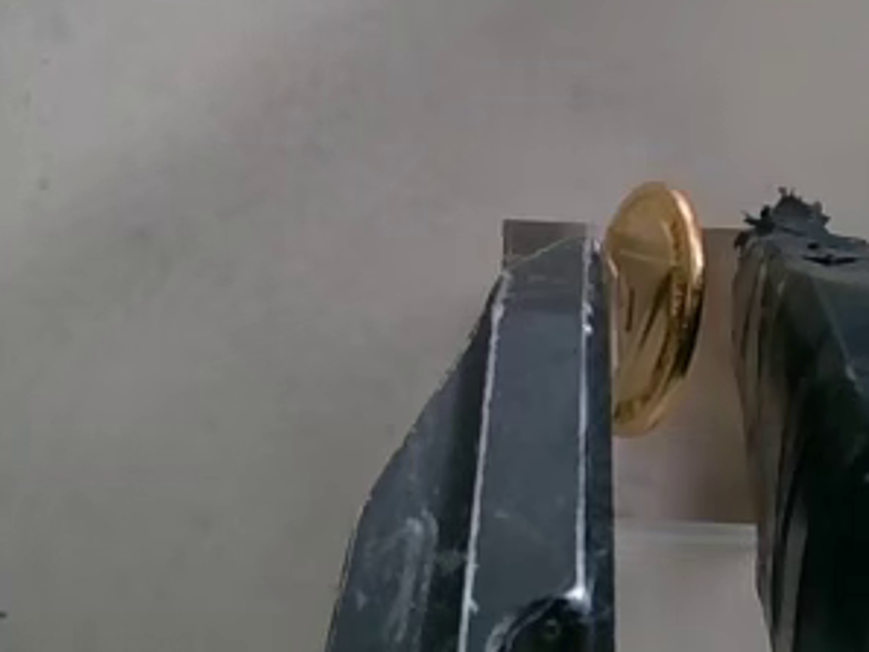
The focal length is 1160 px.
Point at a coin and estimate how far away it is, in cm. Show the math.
Position in the image: (653, 299)
Opposite edges: (651, 182), (663, 419)
Size in pixels = sqrt((663 - 651)^2 + (419 - 182)^2) = 237 px
Physical size ≈ 2.1 cm
Depth = focal length * physical size / size in pixels = 1160 * 2.1 / 237 = 10.3 cm
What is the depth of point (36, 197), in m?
0.146
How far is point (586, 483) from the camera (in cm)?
6.6
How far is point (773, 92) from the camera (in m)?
0.148
